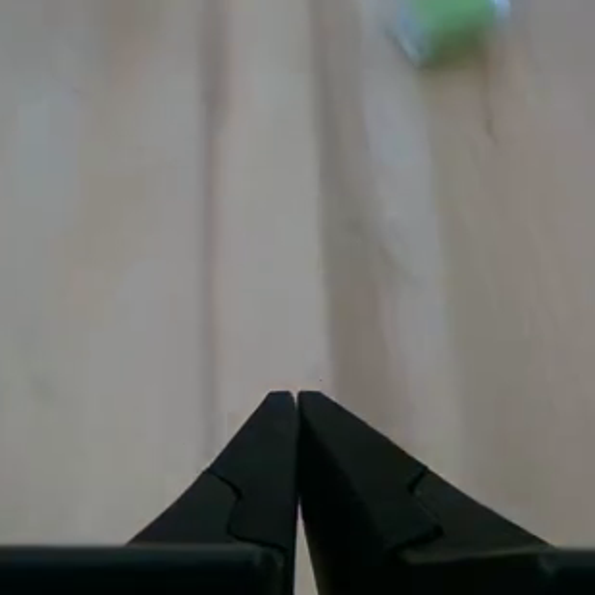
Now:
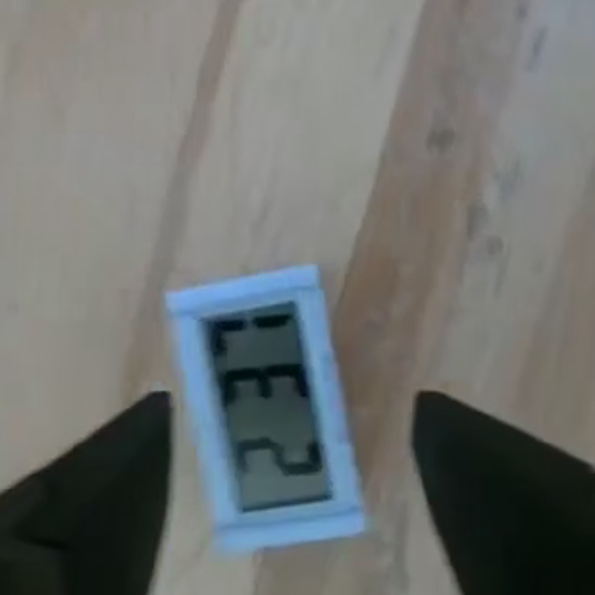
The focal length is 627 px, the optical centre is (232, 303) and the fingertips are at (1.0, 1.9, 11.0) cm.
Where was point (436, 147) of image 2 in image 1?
[354, 233]
